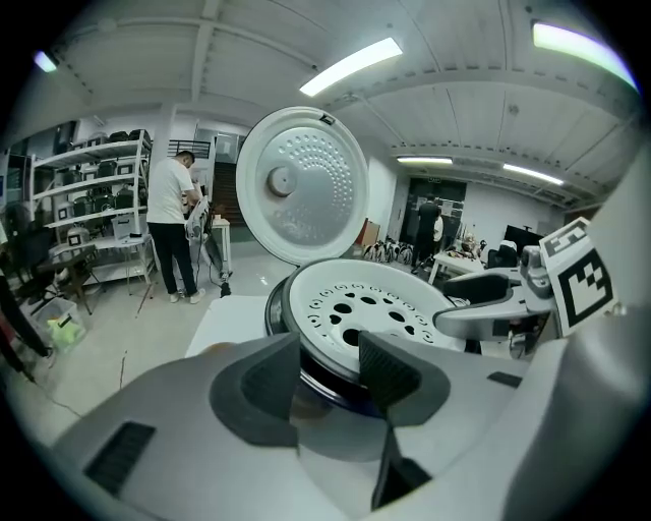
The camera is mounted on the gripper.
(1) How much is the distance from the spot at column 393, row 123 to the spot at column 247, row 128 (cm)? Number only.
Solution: 562.7
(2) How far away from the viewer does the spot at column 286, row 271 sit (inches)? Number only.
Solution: 99.3
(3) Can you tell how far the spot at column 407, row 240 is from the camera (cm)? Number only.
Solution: 486.3
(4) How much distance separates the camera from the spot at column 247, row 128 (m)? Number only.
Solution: 4.514
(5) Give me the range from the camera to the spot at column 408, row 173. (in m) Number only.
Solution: 4.048
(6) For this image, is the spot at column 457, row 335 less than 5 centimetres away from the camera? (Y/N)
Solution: N
